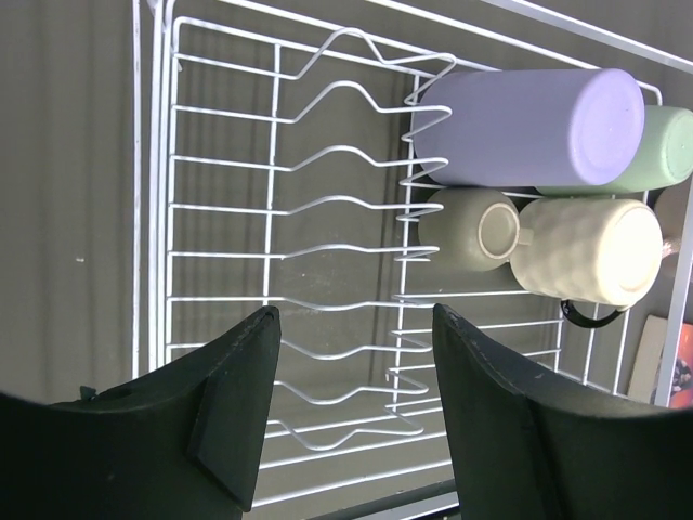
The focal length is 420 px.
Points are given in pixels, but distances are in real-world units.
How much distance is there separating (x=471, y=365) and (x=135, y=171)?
0.806ft

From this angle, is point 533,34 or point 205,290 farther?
point 533,34

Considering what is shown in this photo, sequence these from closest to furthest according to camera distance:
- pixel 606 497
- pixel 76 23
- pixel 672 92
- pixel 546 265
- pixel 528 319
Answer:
pixel 606 497 → pixel 76 23 → pixel 546 265 → pixel 528 319 → pixel 672 92

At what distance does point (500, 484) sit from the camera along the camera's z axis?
0.252 ft

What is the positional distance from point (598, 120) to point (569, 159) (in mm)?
24

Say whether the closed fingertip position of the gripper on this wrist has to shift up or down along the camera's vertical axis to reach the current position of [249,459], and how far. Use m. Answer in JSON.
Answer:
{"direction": "down", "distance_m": 0.032}

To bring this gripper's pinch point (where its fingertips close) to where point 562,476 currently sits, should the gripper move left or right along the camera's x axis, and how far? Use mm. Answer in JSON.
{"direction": "right", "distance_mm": 28}

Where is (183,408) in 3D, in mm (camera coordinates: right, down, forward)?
(-28, 25, 70)

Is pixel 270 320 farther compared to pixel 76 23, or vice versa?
pixel 76 23

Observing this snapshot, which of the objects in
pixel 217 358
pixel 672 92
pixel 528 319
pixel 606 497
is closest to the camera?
pixel 606 497

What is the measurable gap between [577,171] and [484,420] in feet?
0.61

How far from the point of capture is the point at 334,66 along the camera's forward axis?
1.008ft

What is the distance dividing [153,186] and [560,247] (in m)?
0.30

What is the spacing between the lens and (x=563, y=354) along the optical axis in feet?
1.49

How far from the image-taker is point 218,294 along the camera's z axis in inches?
11.74

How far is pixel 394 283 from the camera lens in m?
0.36

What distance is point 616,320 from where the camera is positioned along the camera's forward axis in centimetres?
48.7

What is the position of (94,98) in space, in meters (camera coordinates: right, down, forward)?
(-0.155, -0.098, 0.252)

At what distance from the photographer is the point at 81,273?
263 mm

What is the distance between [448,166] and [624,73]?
114 mm

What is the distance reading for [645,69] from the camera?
17.62 inches

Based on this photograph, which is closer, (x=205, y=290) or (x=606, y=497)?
(x=606, y=497)

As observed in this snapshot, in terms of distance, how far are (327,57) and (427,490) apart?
0.39 metres

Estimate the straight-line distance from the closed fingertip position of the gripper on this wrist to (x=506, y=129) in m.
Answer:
0.16

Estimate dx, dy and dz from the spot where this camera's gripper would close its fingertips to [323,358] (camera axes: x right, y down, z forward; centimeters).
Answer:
(-2.4, 5.8, 18.7)

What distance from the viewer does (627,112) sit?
226 mm

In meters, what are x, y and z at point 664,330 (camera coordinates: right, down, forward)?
(0.374, 0.084, 0.500)
